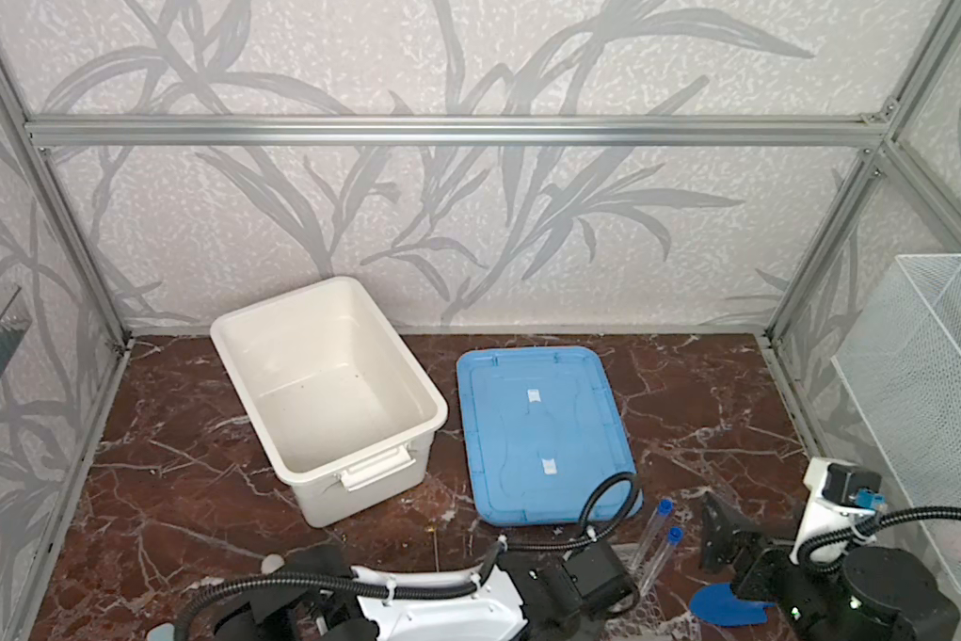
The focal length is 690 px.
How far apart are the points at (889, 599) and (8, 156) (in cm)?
111.2
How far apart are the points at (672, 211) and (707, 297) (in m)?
0.217
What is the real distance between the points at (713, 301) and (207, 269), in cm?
89.4
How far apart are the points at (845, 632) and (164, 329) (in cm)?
112.1
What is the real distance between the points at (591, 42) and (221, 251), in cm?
64.5
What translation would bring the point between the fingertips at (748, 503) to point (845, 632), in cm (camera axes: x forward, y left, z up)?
-18.9, 2.0, -6.3
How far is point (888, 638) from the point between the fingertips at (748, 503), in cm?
22.1
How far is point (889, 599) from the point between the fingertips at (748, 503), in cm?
22.3
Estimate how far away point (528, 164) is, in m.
1.035
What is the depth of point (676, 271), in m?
1.196
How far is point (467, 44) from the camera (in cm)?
90.3
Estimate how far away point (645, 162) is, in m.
1.036
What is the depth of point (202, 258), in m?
1.162
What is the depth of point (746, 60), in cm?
91.7
